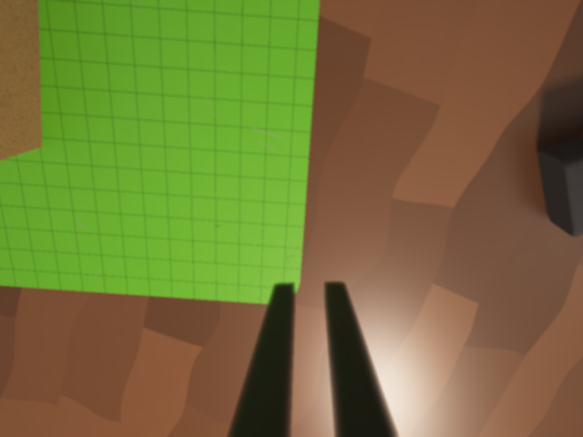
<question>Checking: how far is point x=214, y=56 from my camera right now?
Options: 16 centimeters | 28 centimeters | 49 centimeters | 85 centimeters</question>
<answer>16 centimeters</answer>
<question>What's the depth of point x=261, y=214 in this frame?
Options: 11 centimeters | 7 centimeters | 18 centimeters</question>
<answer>18 centimeters</answer>
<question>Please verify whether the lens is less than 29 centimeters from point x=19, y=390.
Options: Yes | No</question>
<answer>Yes</answer>
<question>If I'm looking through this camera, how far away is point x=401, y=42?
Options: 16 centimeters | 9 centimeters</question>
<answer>16 centimeters</answer>
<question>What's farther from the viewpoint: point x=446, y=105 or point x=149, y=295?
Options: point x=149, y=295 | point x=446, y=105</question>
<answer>point x=149, y=295</answer>
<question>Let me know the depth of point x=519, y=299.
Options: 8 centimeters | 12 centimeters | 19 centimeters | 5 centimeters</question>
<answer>19 centimeters</answer>
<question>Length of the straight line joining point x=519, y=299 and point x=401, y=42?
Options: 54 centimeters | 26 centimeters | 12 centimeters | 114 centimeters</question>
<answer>12 centimeters</answer>
